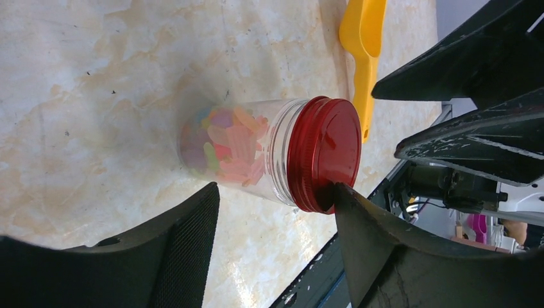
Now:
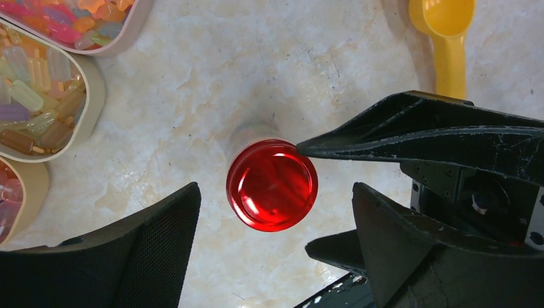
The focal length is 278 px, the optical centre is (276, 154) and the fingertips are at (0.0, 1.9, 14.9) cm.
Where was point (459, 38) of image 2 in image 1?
[375, 61]
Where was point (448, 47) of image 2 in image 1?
[369, 66]
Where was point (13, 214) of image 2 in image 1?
out of view
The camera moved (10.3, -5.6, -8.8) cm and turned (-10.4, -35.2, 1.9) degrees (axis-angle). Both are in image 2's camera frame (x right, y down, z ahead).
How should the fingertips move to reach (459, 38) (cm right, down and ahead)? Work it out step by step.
Same point in image 1: (375, 61)
Lens distortion: small
With the camera's turn undone = (375, 61) rotated by (10.4, 35.2, -1.9) degrees = (702, -102)
Parallax in x = 702 - 459 = 243 px
Pixels from centre = 702 - 276 = 426 px
Depth = (focal length · move right - pixels from centre · move ahead) / parallax = (278 · 10.3 - 426 · (-8.8)) / 243 = (2863.4 - (-3748.8)) / 243 = 6612.2 / 243 = 27.2 cm
Right of the camera ≈ 18.2 cm
Down from the camera ≈ -11.4 cm
From the fingertips = (right, down, depth) - fingertips = (18.2, -11.4, 27.2) - (0.0, 1.9, 14.9) = (18.2, -13.3, 12.3) cm
Would the fingertips close on that exact spot? no
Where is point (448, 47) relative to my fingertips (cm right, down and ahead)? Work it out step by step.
Same point in image 1: (369, 66)
Lens distortion: small
With the camera's turn undone = (369, 66) rotated by (10.4, 35.2, -1.9) degrees = (682, -86)
Parallax in x = 682 - 448 = 234 px
Pixels from centre = 682 - 276 = 406 px
Depth = (focal length · move right - pixels from centre · move ahead) / parallax = (278 · 10.3 - 406 · (-8.8)) / 234 = (2863.4 - (-3572.8)) / 234 = 6436.2 / 234 = 27.5 cm
Right of the camera ≈ 17.2 cm
Down from the camera ≈ -10.7 cm
From the fingertips = (right, down, depth) - fingertips = (17.2, -10.7, 27.5) - (0.0, 1.9, 14.9) = (17.2, -12.6, 12.6) cm
Would the fingertips close on that exact spot? no
